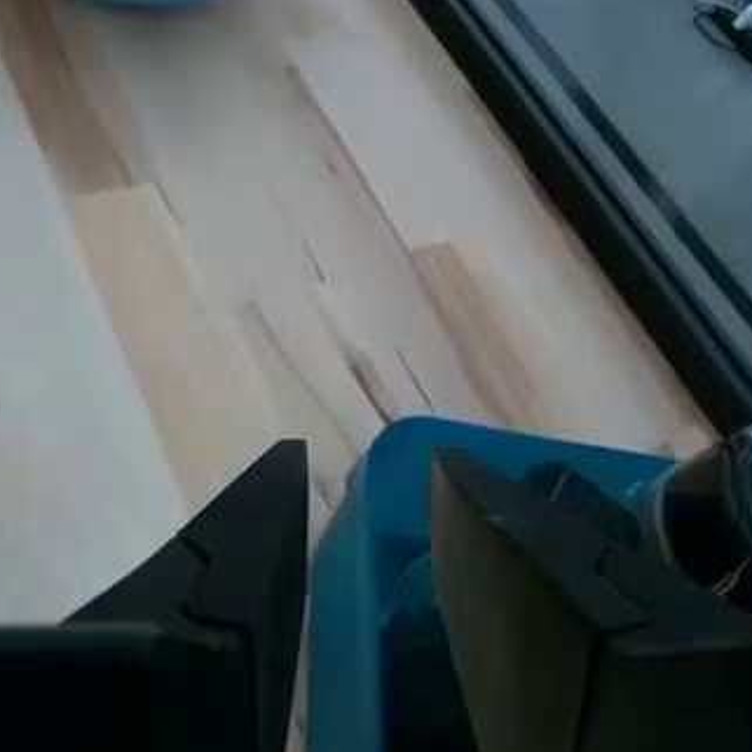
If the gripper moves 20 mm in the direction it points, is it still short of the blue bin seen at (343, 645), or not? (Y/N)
Y.
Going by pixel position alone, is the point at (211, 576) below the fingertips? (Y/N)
Y.
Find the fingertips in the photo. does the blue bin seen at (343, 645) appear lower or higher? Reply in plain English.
The blue bin seen at (343, 645) is lower in the photo.
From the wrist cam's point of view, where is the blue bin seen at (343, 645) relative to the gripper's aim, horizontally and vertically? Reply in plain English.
0 mm left and 80 mm down.
